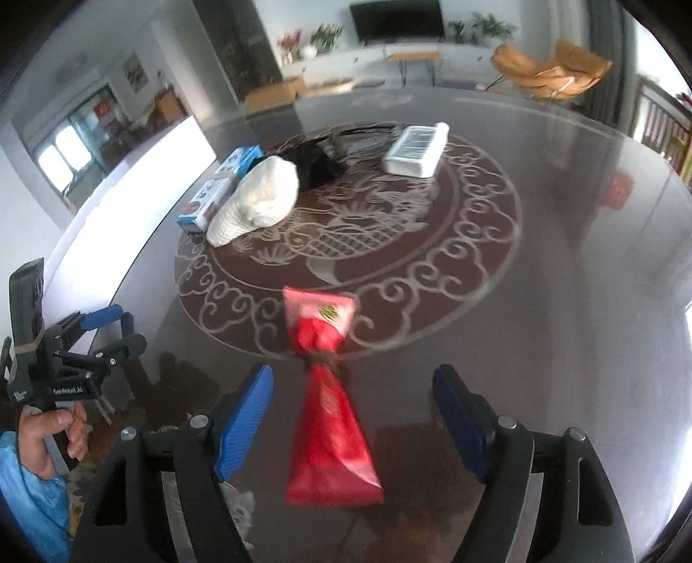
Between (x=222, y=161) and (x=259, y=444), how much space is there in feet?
1.420

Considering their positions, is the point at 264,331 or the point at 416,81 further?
the point at 416,81

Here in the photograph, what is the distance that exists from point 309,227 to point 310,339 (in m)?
0.111

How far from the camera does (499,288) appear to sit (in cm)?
15.0

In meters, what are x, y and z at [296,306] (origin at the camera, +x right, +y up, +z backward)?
(-0.031, -0.006, -0.152)

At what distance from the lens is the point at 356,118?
339 millimetres

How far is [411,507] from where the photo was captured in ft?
0.325

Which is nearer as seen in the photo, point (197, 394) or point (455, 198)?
point (197, 394)

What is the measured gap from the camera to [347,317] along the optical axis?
0.154 m

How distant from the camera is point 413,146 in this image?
226mm

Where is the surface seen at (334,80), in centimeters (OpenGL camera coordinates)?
(-17.6, 244.0, -229.0)

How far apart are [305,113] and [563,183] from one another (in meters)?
0.437

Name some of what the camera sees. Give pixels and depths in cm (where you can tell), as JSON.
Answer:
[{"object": "white ribbed pack", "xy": [414, 150], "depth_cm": 22.2}, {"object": "red snack packet", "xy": [328, 415]}]

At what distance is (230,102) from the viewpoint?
2877 millimetres

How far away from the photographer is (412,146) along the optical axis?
0.226 metres

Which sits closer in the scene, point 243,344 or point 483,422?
point 483,422

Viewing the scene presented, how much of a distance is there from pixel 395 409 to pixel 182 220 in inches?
11.24

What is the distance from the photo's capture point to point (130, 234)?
0.913 feet
